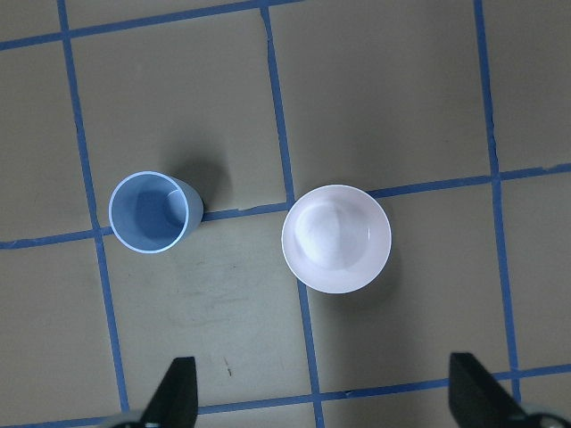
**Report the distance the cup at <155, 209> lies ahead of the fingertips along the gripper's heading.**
33.2 cm

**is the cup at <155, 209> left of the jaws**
Yes

